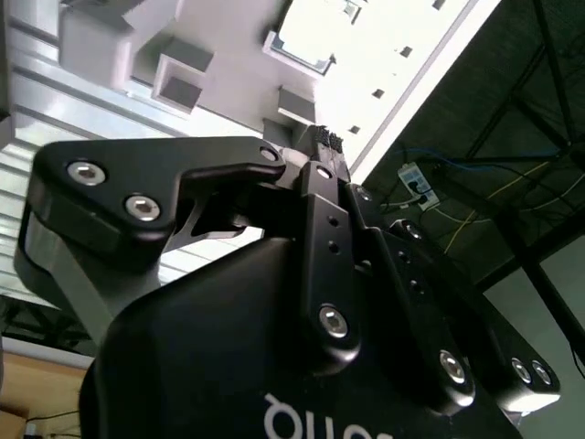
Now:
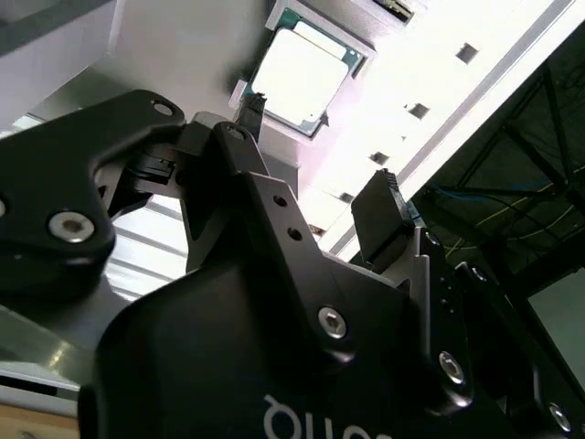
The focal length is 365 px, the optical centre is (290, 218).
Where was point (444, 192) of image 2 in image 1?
[454, 164]
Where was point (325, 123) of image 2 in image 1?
[334, 62]
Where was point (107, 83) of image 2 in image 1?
[173, 41]
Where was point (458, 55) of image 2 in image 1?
[433, 5]
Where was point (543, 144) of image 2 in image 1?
[550, 113]
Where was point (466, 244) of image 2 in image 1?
[479, 217]
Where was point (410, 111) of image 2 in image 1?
[400, 52]
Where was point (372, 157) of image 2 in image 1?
[373, 94]
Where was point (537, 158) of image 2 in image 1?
[542, 125]
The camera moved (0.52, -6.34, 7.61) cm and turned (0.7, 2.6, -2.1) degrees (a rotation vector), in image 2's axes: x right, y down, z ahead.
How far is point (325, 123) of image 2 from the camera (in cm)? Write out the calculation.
Match in image 1: (334, 62)
Lens distortion: small
Corrected for the turn = (334, 62) rotated by (-0.7, -2.6, 2.1) degrees = (323, 69)
Shift in y = 69 - 123 = -54 px
Pixels from centre = 69 - 218 = -149 px
Depth = (focal length × move down - pixels from centre × move ahead) / shift = (365 × (-6.34) - (-149) × 7.61) / (-54) = (-2314.1 - (-1133.89)) / (-54) = -1180.21 / (-54) = 21.9 cm
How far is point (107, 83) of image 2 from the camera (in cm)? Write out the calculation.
Match in image 1: (173, 41)
Lens distortion: small
Corrected for the turn = (173, 41) rotated by (-0.7, -2.6, 2.1) degrees = (162, 39)
Shift in x = 162 - 107 = 55 px
Pixels from centre = 162 - 290 = -128 px
Depth = (focal length × move right - pixels from centre × move ahead) / shift = (365 × 0.52 - (-128) × 7.61) / 55 = (189.8 - (-974.08)) / 55 = 1163.88 / 55 = 21.2 cm
